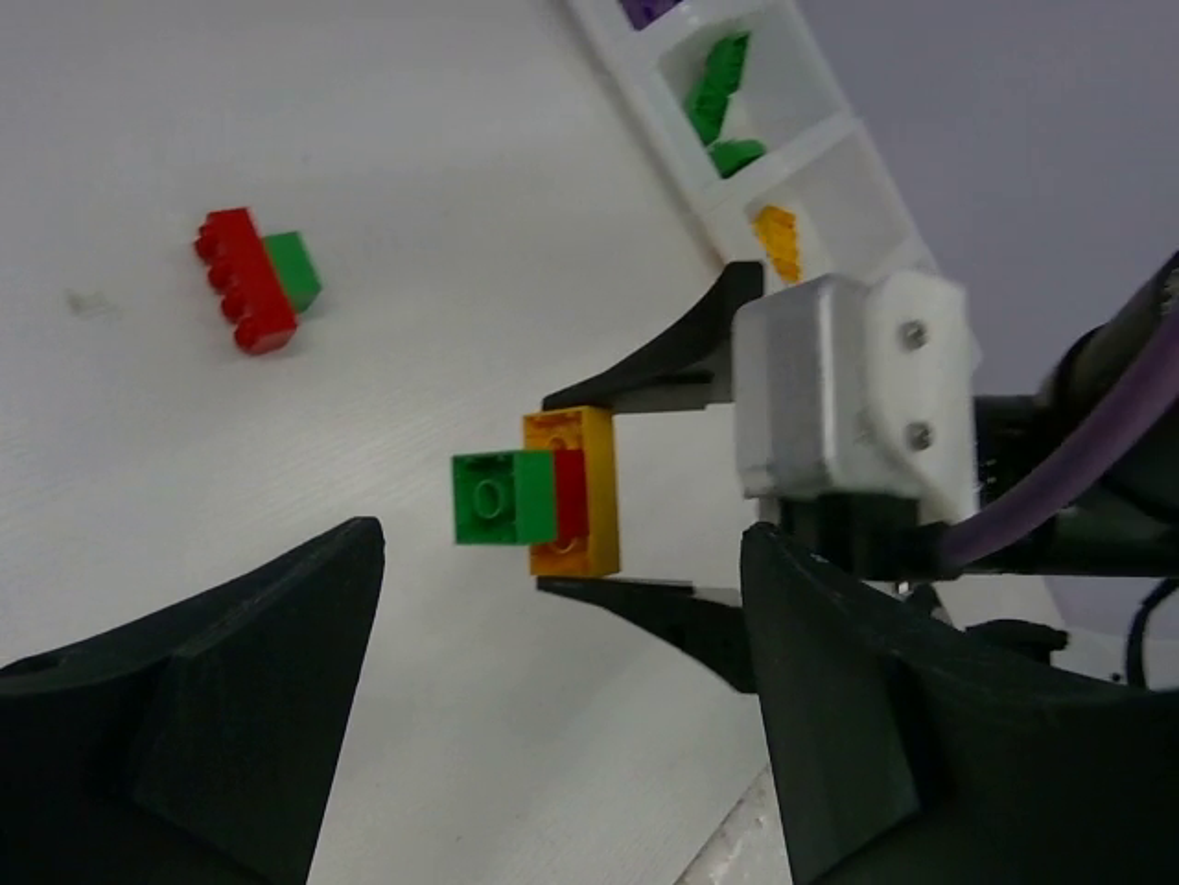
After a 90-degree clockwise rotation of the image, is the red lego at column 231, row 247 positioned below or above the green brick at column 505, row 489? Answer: above
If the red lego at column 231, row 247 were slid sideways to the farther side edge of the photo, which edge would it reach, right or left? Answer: right
